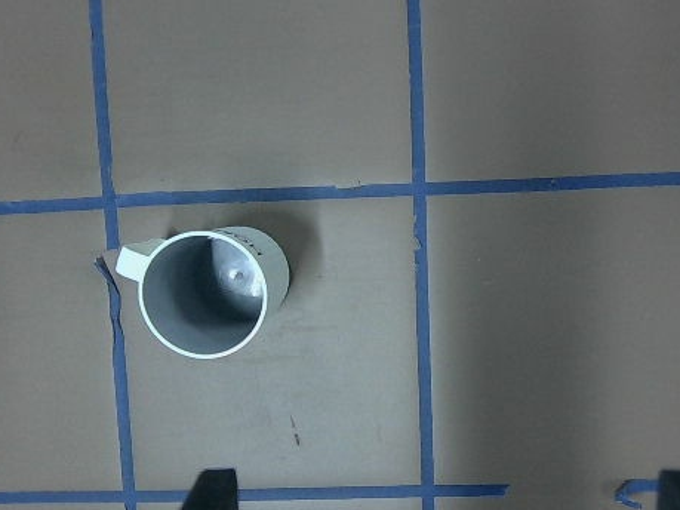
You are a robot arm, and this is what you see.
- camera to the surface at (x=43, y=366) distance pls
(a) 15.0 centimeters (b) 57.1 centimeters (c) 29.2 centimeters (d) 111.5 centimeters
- b
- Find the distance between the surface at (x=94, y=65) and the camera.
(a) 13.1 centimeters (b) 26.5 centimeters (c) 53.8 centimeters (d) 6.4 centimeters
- c
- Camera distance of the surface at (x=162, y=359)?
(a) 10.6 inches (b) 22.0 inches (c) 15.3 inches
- b
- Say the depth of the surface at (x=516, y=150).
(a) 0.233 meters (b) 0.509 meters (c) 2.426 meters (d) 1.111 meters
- b
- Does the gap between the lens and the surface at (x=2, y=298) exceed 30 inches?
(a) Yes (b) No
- b
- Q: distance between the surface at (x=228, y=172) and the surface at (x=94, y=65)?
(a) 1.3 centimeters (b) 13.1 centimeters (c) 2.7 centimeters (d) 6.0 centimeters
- b
